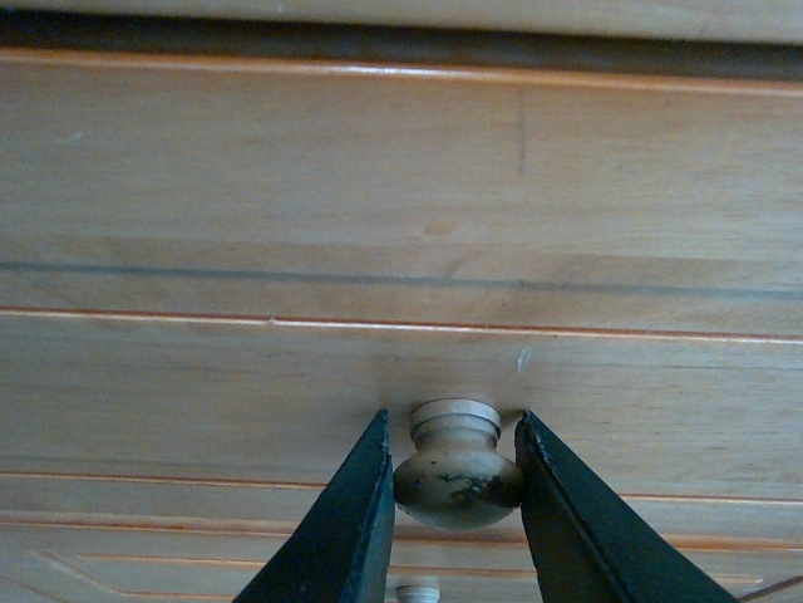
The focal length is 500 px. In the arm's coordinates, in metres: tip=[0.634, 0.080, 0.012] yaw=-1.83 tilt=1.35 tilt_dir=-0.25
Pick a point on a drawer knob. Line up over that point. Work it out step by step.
Drawer knob: pixel (458, 466)
Going straight down, the gripper lands at: (441, 419)
Error right in the image ~ 0.002 m
Error up in the image ~ -0.014 m
Image right, in the arm's axes = (cos(yaw), sin(yaw)) = (cos(-1.83), sin(-1.83)) = (-0.256, -0.967)
Image up, in the arm's axes = (-sin(yaw), cos(yaw)) = (0.967, -0.256)
Move = error right * image right + error up * image up = 0.002 * (-0.256, -0.967) + (-0.014) * (0.967, -0.256) = (-0.014, 0.002) m
Target = tip + move = (0.634, 0.080) + (-0.014, 0.002) = (0.620, 0.082) m
Length of the move = sqrt((-0.014)**2 + 0.002**2) = 0.014 m
Lined up already (within 0.02 m)? 0.014 < 0.02, so yes
